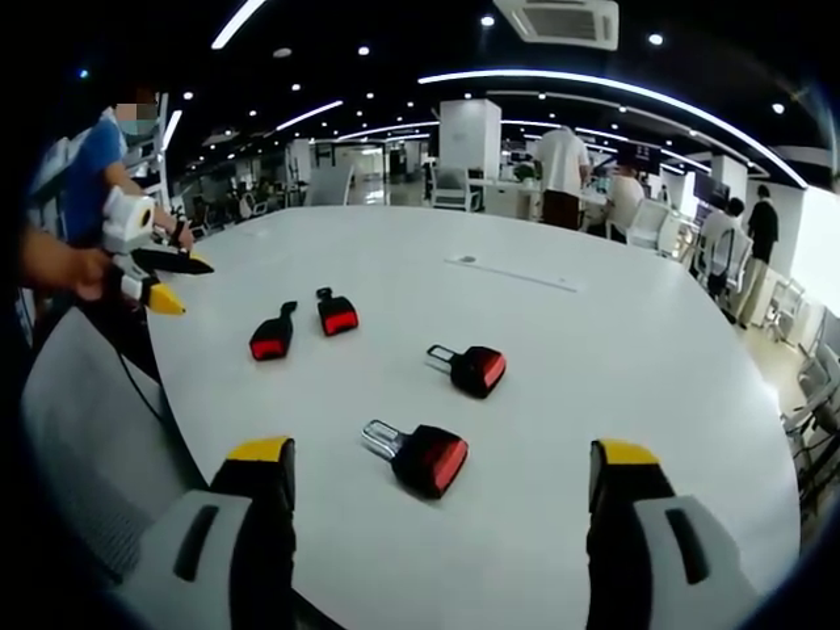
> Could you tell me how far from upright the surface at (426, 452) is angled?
Around 83 degrees.
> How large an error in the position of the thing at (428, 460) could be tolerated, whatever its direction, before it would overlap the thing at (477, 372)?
Around 71 millimetres.
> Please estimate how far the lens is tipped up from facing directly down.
Around 59 degrees.
